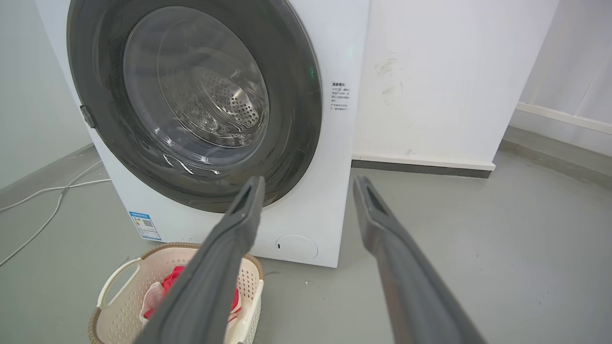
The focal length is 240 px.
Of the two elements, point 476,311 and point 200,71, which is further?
point 476,311

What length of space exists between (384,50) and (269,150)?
681 millimetres

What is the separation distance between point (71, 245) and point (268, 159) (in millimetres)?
810

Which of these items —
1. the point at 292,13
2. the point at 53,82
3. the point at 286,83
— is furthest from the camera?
the point at 53,82

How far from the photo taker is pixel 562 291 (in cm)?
60.9

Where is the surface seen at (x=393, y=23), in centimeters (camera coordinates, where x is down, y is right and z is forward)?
(-51.5, 31.5, 81.6)

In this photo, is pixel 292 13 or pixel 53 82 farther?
pixel 53 82

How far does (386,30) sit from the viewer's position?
2.726 ft

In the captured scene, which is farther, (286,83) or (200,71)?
(200,71)

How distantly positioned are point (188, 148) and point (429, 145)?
0.950 meters

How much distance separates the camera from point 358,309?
0.590 m

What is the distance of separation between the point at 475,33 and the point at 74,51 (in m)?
1.113

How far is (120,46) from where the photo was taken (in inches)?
16.55

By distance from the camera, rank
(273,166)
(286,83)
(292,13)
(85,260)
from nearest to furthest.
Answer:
(292,13)
(286,83)
(273,166)
(85,260)

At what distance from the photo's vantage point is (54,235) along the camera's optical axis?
0.790 metres

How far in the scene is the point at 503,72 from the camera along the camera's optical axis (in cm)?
84.0

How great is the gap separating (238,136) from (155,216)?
0.361m

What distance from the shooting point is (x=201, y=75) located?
0.474m

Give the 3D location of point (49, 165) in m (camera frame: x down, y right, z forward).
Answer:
(-0.024, -1.173, 1.041)

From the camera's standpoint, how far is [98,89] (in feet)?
1.477

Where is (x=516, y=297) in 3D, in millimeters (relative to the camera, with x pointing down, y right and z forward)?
(342, 570, 602)

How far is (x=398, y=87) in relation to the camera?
3.026 feet

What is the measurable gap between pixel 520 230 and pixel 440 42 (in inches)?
28.49
